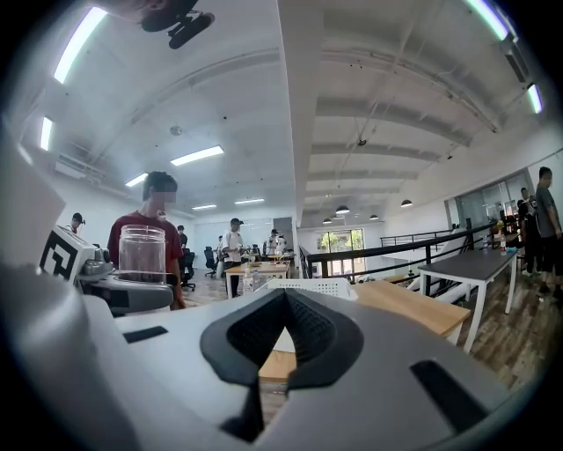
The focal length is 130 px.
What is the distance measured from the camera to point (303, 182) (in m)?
2.180

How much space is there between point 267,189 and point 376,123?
183.54 inches

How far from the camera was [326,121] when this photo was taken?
251.4 cm

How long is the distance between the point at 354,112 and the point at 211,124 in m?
2.950

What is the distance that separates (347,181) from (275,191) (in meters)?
3.182

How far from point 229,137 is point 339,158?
3283 millimetres

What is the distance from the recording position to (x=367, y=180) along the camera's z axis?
196.24 inches

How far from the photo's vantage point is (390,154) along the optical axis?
324.1cm

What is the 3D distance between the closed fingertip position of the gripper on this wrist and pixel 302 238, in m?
6.399

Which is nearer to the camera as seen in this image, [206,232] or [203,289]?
[203,289]

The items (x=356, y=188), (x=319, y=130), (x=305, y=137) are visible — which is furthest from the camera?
(x=356, y=188)

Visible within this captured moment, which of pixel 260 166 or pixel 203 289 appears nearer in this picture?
pixel 203 289

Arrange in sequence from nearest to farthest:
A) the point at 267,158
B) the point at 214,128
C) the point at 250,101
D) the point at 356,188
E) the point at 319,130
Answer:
the point at 250,101
the point at 214,128
the point at 319,130
the point at 267,158
the point at 356,188

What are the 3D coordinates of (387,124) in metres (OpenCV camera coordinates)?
(2.502, -2.435, 2.326)

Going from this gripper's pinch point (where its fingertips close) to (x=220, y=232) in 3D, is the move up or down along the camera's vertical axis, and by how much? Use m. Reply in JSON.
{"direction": "down", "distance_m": 0.322}

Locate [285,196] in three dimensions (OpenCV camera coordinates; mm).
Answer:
(7, -1246, 6030)

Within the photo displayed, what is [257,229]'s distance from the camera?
230.02 inches

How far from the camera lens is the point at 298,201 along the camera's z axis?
3.144 m

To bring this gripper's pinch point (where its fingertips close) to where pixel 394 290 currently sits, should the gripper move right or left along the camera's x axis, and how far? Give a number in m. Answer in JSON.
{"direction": "right", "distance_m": 0.781}

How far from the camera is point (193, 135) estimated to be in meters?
2.408

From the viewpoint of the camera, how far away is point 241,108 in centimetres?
203.1

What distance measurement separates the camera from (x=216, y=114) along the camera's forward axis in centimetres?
205.3

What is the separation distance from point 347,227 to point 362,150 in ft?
12.870

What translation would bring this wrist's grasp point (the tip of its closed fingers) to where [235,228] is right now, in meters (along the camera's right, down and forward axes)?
(-1.085, 0.046, 2.699)

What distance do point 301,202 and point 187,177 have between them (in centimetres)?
417.1

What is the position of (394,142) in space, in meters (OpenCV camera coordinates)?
(3.187, -2.388, 2.874)
